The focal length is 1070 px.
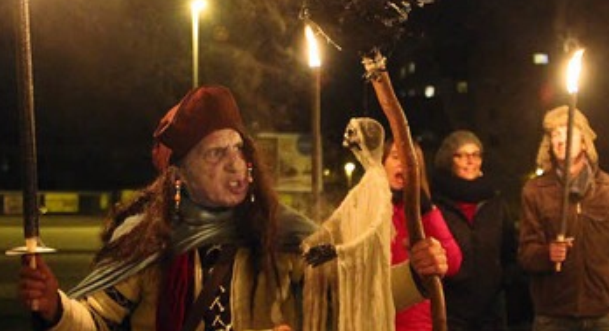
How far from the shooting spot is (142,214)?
12.3 ft

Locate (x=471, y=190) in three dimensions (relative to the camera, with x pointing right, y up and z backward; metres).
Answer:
(0.97, -0.14, -6.16)

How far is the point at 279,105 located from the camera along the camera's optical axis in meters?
17.6

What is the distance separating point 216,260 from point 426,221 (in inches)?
74.2

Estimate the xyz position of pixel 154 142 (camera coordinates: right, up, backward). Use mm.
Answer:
(-527, 80, -3842)

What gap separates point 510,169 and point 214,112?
62784 mm

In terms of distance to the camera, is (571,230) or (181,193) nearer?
(181,193)

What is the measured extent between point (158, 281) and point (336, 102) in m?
20.4

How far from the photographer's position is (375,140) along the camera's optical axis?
4.18 metres

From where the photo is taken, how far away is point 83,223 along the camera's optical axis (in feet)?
166

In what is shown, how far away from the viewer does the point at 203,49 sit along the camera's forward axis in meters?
16.5

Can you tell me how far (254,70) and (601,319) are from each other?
11.4 metres

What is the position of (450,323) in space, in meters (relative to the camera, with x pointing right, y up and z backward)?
(0.84, -0.91, -6.09)

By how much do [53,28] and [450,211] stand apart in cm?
1143

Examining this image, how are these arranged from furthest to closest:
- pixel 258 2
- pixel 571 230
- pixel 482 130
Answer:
pixel 482 130
pixel 258 2
pixel 571 230

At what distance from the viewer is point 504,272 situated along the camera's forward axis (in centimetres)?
631

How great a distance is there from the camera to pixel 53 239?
1398 inches

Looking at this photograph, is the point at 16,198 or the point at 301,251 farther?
the point at 16,198

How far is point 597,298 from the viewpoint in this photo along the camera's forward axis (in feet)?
18.4

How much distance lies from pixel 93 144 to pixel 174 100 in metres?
41.3

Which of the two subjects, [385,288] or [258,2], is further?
[258,2]

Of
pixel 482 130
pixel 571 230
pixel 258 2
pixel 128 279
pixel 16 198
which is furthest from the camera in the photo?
pixel 482 130

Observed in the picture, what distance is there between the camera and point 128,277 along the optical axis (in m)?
3.59
